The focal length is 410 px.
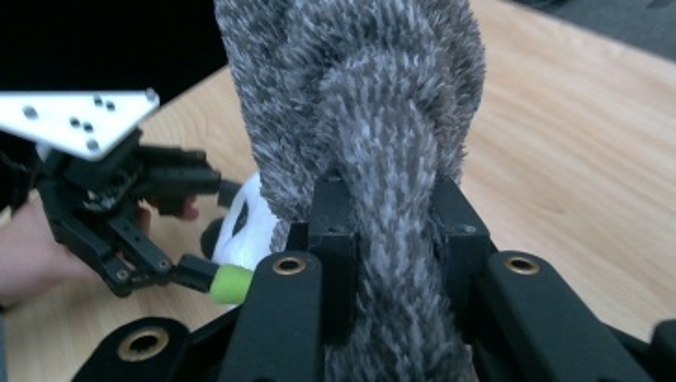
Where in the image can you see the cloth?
(364, 76)

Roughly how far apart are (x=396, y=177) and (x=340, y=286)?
2.4 cm

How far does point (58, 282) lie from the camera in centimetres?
27.6

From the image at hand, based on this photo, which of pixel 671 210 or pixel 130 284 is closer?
pixel 130 284

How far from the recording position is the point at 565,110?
0.34 metres

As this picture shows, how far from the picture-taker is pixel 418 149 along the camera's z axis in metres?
0.08

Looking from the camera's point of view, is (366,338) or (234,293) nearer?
(366,338)

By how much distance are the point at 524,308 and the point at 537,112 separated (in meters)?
0.34

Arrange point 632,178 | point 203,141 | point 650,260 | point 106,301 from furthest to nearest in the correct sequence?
point 203,141 > point 106,301 > point 632,178 > point 650,260

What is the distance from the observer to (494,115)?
357mm

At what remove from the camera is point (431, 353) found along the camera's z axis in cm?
7.3

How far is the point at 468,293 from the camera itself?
77 mm

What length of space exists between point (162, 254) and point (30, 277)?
4.07 inches

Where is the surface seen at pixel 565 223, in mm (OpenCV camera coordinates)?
(164, 23, 287)

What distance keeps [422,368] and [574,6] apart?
1661mm

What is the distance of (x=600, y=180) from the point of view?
0.30 m

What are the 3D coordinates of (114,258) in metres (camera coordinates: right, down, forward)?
(-0.127, 0.038, 0.232)

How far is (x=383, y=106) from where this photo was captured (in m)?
0.09
